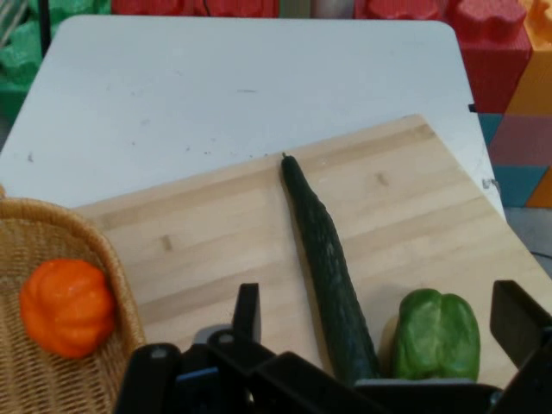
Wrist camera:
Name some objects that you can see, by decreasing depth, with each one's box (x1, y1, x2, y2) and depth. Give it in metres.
1. red plastic block: [489, 115, 552, 166]; 1.151 m
2. orange plastic block: [440, 0, 531, 113]; 0.951 m
3. red plastic block: [447, 0, 526, 43]; 0.920 m
4. green plastic block: [0, 77, 28, 124]; 0.843 m
5. green plastic block: [0, 21, 41, 86]; 0.830 m
6. wooden cutting board: [79, 116, 552, 386]; 0.556 m
7. wicker basket: [0, 186, 145, 414]; 0.496 m
8. green cucumber: [281, 154, 380, 386]; 0.428 m
9. green bell pepper: [392, 289, 480, 381]; 0.420 m
10. orange pumpkin: [20, 259, 115, 358]; 0.415 m

